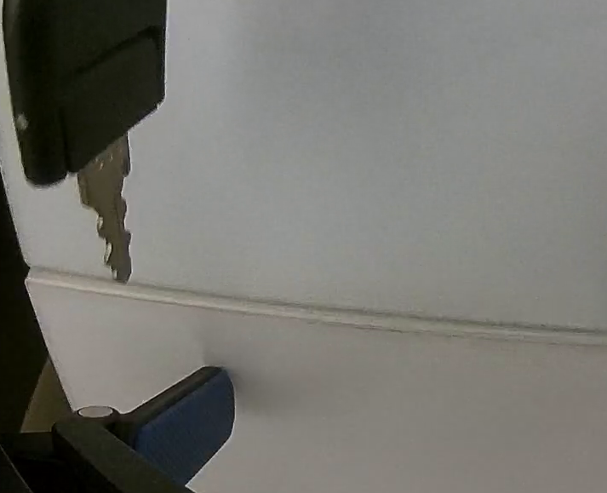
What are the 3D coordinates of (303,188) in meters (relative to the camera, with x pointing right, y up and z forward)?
(0.000, 0.011, 0.123)

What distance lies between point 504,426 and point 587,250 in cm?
7.0

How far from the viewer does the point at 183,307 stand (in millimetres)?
150

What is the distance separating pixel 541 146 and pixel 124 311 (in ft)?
0.34

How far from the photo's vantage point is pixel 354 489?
20.1cm

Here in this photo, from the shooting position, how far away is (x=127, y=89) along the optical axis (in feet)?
0.24

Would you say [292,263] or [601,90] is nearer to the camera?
[601,90]

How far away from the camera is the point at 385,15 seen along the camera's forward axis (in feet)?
0.32

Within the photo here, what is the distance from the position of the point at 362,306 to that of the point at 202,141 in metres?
0.05

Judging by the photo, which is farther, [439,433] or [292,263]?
[439,433]

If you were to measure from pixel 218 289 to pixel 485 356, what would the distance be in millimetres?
67

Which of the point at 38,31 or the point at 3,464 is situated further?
the point at 3,464

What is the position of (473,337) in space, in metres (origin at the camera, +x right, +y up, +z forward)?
(0.040, -0.022, 0.148)

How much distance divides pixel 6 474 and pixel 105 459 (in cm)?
1.5

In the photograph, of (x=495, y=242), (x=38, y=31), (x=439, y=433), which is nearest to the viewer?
(x=38, y=31)

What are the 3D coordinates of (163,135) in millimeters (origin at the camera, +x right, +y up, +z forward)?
(-27, 20, 118)

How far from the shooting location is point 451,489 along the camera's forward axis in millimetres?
199

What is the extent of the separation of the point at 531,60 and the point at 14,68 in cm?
8.0

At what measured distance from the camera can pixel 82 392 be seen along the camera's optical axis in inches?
6.97

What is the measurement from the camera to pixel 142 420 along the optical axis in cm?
11.1

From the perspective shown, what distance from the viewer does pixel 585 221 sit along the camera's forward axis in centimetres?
12.1

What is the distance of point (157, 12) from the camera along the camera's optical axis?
7.3cm

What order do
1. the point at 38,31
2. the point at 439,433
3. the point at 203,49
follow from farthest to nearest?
the point at 439,433 > the point at 203,49 > the point at 38,31
